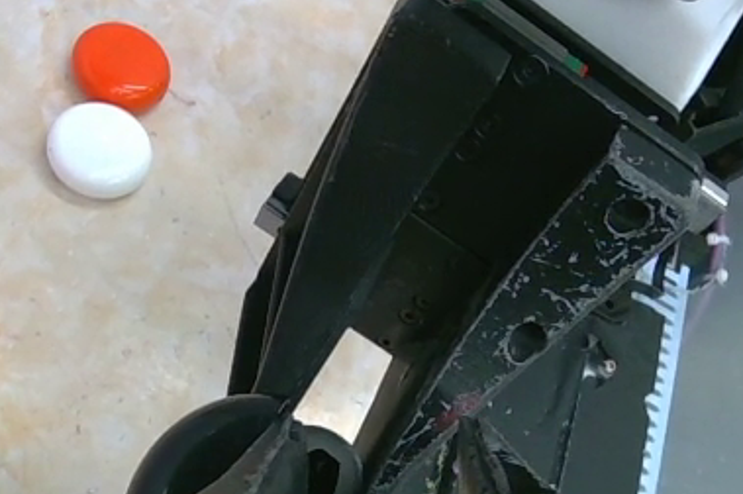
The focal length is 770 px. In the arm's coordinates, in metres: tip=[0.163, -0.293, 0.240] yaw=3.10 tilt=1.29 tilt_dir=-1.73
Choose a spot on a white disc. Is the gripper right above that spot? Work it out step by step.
White disc: at (97, 142)
Going straight down, the gripper lands at: (363, 454)
Error right in the picture ≈ -0.077 m
Error up in the picture ≈ 0.191 m
Picture right, in the arm's axes = (cos(yaw), sin(yaw)) = (cos(3.10), sin(3.10)) = (-0.999, 0.042)
Picture up, in the arm's axes = (-sin(yaw), cos(yaw)) = (-0.042, -0.999)
Move = error right × picture right + error up × picture up = -0.077 × (-0.999, 0.042) + 0.191 × (-0.042, -0.999) = (0.069, -0.194) m
Goal = tip + move = (0.163, -0.293) + (0.069, -0.194) = (0.232, -0.487) m
Distance to move = √(0.069² + (-0.194)²) = 0.206 m
Lined up (within 0.02 m)? 0.206 ≥ 0.02, so no
